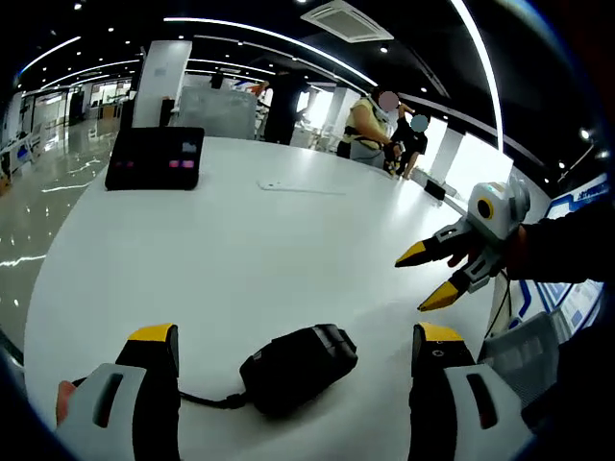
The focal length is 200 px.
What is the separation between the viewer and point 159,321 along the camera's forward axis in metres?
0.157

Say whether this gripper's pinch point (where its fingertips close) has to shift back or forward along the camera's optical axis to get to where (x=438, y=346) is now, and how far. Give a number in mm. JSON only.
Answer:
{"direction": "back", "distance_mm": 43}

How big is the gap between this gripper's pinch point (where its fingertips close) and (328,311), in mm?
141

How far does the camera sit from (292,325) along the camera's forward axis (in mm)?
216

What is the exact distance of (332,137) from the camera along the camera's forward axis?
5.421 metres

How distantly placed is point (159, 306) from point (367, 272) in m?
0.321

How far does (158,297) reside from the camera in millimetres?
178

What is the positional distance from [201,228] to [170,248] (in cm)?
6.9

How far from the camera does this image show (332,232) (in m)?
0.421

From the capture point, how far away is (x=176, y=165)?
14.28 inches

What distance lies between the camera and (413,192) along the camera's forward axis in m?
1.304

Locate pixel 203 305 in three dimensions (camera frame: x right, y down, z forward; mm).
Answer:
(-111, 80, 196)

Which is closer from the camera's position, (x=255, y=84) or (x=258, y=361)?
(x=258, y=361)

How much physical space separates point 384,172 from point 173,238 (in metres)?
1.706

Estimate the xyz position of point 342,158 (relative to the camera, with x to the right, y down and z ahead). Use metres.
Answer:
(0.280, -0.535, 1.369)

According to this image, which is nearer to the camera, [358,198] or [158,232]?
[158,232]

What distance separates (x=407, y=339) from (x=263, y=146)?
3.296 ft

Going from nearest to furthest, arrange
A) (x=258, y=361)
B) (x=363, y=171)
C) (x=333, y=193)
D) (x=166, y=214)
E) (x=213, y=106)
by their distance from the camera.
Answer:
(x=258, y=361)
(x=166, y=214)
(x=333, y=193)
(x=213, y=106)
(x=363, y=171)

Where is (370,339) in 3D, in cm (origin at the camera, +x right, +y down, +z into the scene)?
(8.6, 13.5, 22.5)

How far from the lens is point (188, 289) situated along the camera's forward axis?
0.205m

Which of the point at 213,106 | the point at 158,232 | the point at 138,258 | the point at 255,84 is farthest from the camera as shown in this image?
the point at 255,84

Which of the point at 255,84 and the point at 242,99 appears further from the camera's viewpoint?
the point at 255,84

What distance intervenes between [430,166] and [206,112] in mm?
5604

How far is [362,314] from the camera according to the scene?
0.258 m

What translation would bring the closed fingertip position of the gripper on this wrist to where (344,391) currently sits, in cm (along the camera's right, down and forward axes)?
(3.9, 10.3, 4.4)

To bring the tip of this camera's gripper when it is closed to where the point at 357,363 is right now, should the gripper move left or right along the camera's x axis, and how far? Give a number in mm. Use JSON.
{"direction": "right", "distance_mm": 59}

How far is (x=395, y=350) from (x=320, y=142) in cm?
573.4
